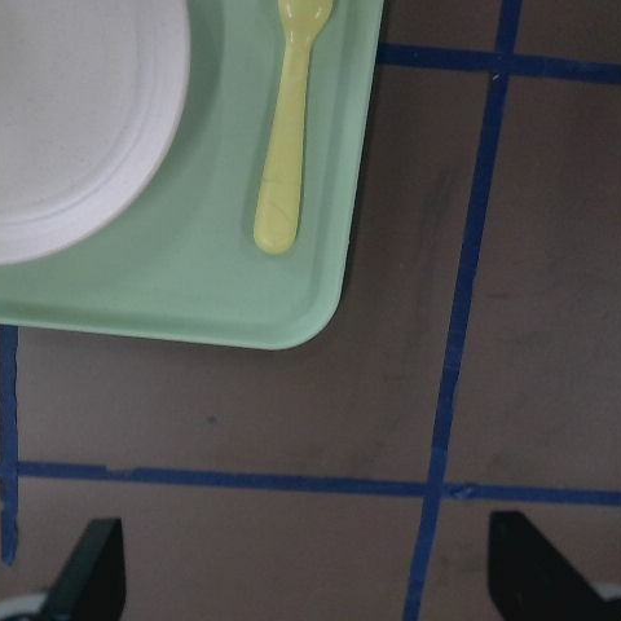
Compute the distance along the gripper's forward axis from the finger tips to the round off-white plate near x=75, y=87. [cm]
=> 14.5
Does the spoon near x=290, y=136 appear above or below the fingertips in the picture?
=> above
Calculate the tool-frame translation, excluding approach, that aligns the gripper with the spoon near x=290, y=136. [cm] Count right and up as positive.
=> [0.3, 13.0]
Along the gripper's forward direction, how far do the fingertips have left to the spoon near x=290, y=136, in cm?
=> 15.0
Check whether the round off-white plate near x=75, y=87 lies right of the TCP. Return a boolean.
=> false
